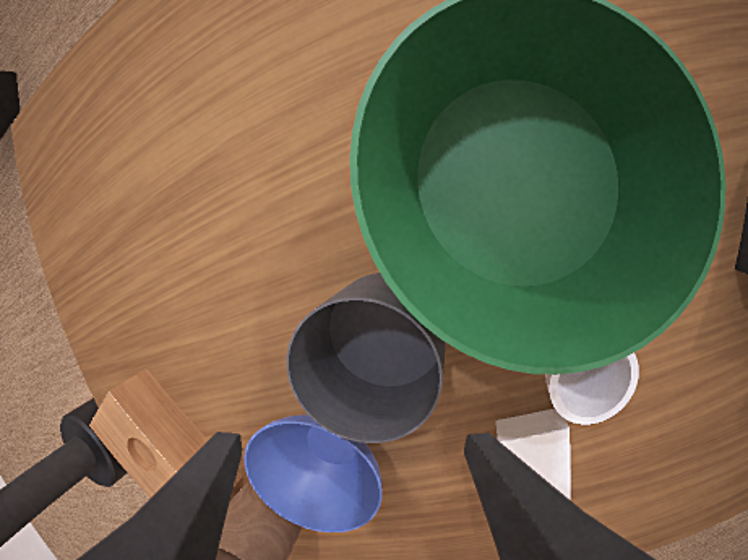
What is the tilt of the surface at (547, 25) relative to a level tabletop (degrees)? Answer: 83
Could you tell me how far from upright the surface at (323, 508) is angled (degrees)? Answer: 26
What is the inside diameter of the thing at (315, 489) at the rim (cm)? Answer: 8.1
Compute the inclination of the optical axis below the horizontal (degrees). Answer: 73
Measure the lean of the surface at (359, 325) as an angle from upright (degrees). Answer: 90
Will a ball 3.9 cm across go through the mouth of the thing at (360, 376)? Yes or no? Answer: Yes
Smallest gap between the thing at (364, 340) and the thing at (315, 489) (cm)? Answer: 1.1
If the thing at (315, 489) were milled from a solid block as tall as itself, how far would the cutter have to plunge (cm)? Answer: 4.1
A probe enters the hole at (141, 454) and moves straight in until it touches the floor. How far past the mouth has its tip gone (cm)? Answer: 0.7
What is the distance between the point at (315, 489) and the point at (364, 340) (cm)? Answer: 10.9
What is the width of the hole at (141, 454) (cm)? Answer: 3.1
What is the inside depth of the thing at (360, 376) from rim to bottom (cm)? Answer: 5.4
